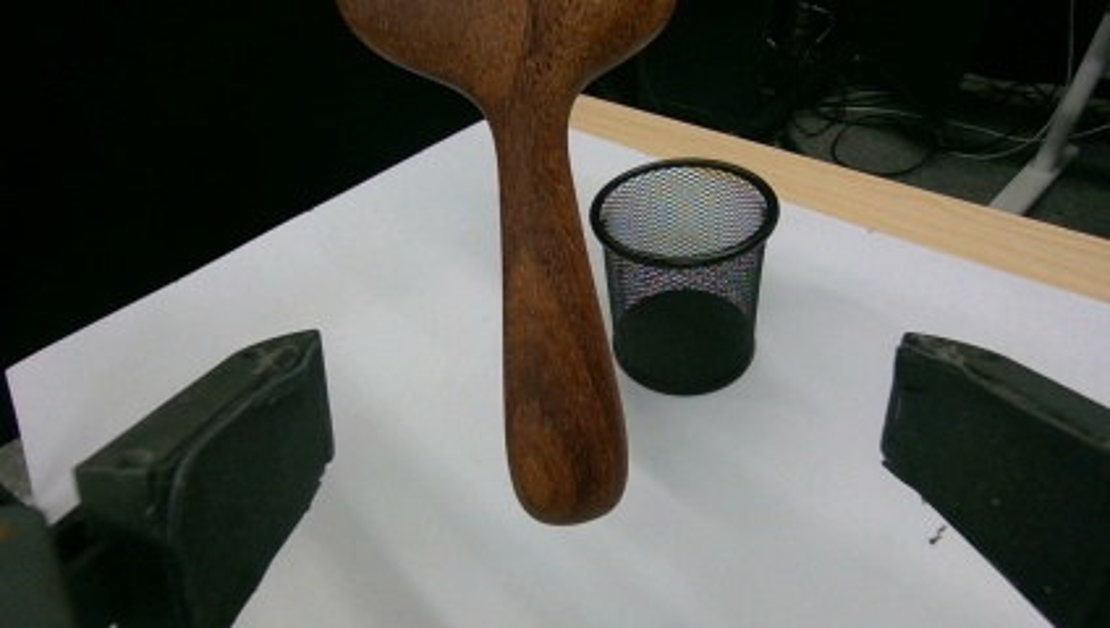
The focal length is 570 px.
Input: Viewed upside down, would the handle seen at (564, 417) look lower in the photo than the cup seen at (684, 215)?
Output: no
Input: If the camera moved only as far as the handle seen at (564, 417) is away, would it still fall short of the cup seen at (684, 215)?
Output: yes
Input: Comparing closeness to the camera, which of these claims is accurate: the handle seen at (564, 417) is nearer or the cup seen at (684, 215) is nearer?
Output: the handle is nearer
